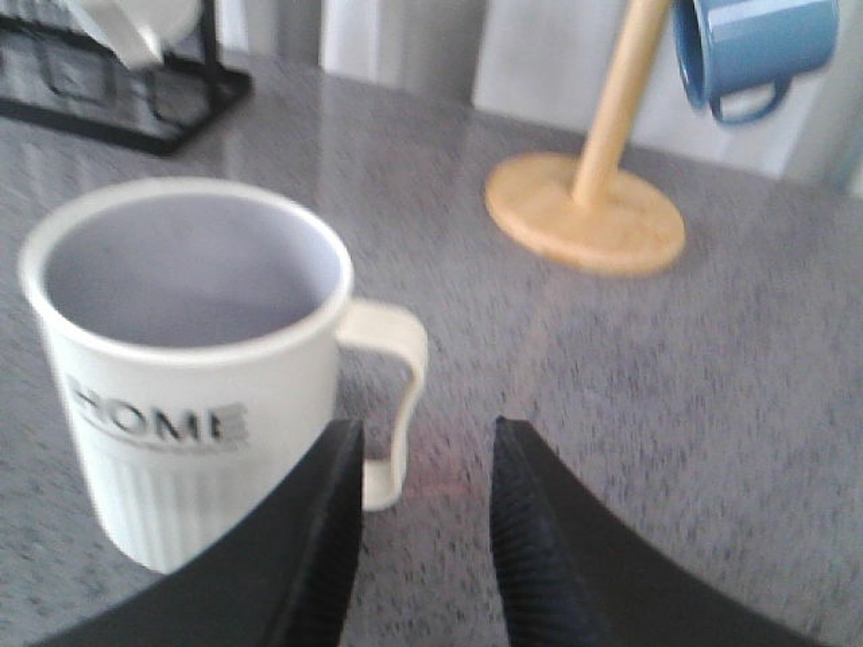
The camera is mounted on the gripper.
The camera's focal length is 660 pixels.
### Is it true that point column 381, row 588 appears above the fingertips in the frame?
no

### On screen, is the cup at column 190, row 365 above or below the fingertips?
above

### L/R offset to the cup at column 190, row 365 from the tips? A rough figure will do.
left 2 in

